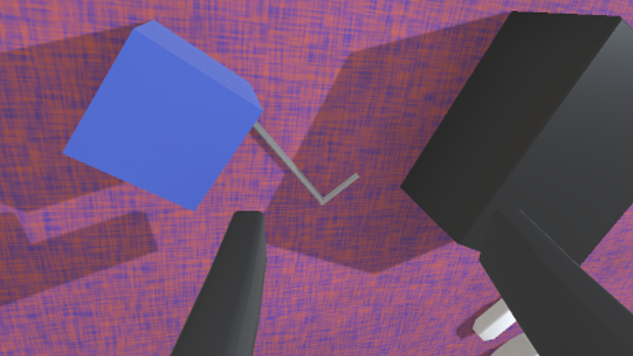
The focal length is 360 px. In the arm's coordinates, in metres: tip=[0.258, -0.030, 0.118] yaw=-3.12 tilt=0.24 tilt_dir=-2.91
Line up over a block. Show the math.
Block: at (165, 117)
Spot straight below the gripper: (319, 157)
Offset right in the image ~ -0.059 m
Offset up in the image ~ 0.037 m
Image right, in the arm's axes = (cos(yaw), sin(yaw)) = (cos(-3.12), sin(-3.12)) = (-1.000, -0.022)
Image up, in the arm's axes = (-sin(yaw), cos(yaw)) = (0.022, -1.000)
Move = offset right * image right + offset up * image up = -0.059 * (-1.000, -0.022) + 0.037 * (0.022, -1.000) = (0.060, -0.036) m
Goal = tip + move = (0.258, -0.030) + (0.060, -0.036) = (0.318, -0.066) m
Distance to move = sqrt(0.060**2 + (-0.036)**2) = 0.070 m
Lined up already (within 0.02 m)? 0.070 >= 0.02, so no
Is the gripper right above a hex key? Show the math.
Hex key: at (298, 171)
Spot straight below the gripper: (319, 157)
Offset right in the image ~ -0.011 m
Offset up in the image ~ -0.005 m
Image right, in the arm's axes = (cos(yaw), sin(yaw)) = (cos(-3.12), sin(-3.12)) = (-1.000, -0.022)
Image up, in the arm's axes = (-sin(yaw), cos(yaw)) = (0.022, -1.000)
Move = offset right * image right + offset up * image up = -0.011 * (-1.000, -0.022) + (-0.005) * (0.022, -1.000) = (0.011, 0.005) m
Goal = tip + move = (0.258, -0.030) + (0.011, 0.005) = (0.269, -0.025) m
Distance to move = sqrt(0.011**2 + 0.005**2) = 0.012 m
Lined up (within 0.02 m)? 0.012 < 0.02, so yes
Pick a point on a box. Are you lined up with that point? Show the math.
Box: at (547, 132)
Spot straight below the gripper: (319, 157)
Offset right in the image ~ 0.072 m
Offset up in the image ~ 0.024 m
Image right, in the arm's axes = (cos(yaw), sin(yaw)) = (cos(-3.12), sin(-3.12)) = (-1.000, -0.022)
Image up, in the arm's axes = (-sin(yaw), cos(yaw)) = (0.022, -1.000)
Move = offset right * image right + offset up * image up = 0.072 * (-1.000, -0.022) + 0.024 * (0.022, -1.000) = (-0.071, -0.026) m
Goal = tip + move = (0.258, -0.030) + (-0.071, -0.026) = (0.187, -0.056) m
Distance to move = sqrt((-0.071)**2 + (-0.026)**2) = 0.076 m
Lined up (within 0.02 m)? 0.076 >= 0.02, so no
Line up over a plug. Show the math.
Plug: at (493, 321)
Spot straight below the gripper: (319, 157)
Offset right in the image ~ 0.122 m
Offset up in the image ~ -0.131 m
Image right, in the arm's axes = (cos(yaw), sin(yaw)) = (cos(-3.12), sin(-3.12)) = (-1.000, -0.022)
Image up, in the arm's axes = (-sin(yaw), cos(yaw)) = (0.022, -1.000)
Move = offset right * image right + offset up * image up = 0.122 * (-1.000, -0.022) + (-0.131) * (0.022, -1.000) = (-0.125, 0.128) m
Goal = tip + move = (0.258, -0.030) + (-0.125, 0.128) = (0.133, 0.098) m
Distance to move = sqrt((-0.125)**2 + 0.128**2) = 0.179 m
Lined up already (within 0.02 m)? 0.179 >= 0.02, so no
